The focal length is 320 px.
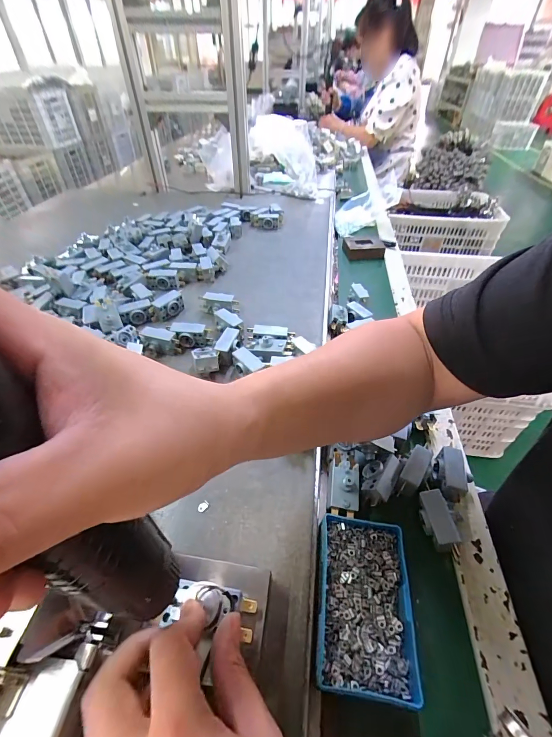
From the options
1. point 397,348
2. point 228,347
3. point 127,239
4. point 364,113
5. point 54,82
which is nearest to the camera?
point 397,348

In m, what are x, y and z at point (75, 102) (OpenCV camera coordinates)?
(-1.252, -1.660, 2.011)

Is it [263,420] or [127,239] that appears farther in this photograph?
[127,239]

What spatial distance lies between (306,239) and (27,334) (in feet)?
2.224

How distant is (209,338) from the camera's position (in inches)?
17.80

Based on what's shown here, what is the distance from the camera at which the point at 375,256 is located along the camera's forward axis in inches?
27.90

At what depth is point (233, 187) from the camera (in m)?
0.943

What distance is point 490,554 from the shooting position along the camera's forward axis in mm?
292

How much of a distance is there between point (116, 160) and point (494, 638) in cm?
294.4

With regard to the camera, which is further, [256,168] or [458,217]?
[458,217]

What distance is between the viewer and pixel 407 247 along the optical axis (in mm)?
1365

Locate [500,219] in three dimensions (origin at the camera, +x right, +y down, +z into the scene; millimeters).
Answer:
(872, -578, 1251)

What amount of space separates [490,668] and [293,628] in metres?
0.150

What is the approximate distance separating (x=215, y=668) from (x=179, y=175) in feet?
4.713

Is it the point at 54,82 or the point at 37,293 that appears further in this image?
the point at 54,82

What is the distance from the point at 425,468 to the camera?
1.078 ft

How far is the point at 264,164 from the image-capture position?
3.564 ft

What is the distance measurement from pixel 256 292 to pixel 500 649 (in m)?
0.499

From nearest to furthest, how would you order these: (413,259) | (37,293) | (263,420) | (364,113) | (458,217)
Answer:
(263,420)
(37,293)
(413,259)
(458,217)
(364,113)

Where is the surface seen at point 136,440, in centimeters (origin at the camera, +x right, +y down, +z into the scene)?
(-4.0, 2.0, 9.2)

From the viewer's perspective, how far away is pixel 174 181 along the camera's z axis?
1.250m

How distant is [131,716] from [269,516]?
15.9 cm

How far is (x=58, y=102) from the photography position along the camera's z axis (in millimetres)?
1890
